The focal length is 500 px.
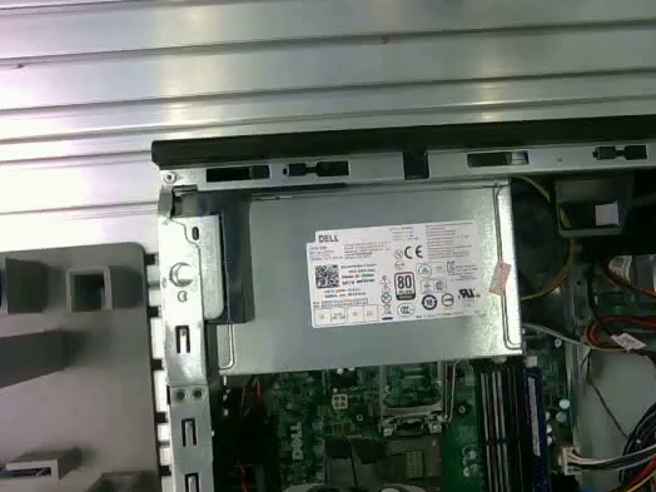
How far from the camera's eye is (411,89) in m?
0.396

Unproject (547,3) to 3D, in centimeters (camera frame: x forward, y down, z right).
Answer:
(40.8, -19.4, 17.6)

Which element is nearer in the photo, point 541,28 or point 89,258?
point 89,258

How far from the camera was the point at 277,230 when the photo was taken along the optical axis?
0.723 ft

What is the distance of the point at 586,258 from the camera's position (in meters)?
0.337

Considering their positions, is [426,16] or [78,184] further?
[426,16]

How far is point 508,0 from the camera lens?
0.406 meters

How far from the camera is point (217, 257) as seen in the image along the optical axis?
0.206 meters

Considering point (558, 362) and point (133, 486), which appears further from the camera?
point (558, 362)

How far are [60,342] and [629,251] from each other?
0.390 metres

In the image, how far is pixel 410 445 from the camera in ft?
1.148

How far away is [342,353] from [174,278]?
0.258ft

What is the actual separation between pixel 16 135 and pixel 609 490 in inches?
19.57

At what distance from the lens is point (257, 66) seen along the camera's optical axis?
39.2 cm

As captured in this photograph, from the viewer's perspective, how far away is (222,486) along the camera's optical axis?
0.205 meters

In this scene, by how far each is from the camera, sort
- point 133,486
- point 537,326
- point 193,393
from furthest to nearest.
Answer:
point 537,326, point 133,486, point 193,393

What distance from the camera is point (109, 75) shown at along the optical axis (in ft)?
1.267

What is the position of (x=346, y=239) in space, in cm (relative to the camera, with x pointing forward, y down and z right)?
(22.1, -0.3, 0.8)

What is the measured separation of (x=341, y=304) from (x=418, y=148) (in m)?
0.075

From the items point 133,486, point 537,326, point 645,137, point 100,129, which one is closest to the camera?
point 645,137

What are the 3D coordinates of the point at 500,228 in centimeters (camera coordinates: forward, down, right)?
(22.4, -0.8, 7.7)

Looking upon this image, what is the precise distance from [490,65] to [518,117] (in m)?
0.047

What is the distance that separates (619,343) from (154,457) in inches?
12.78
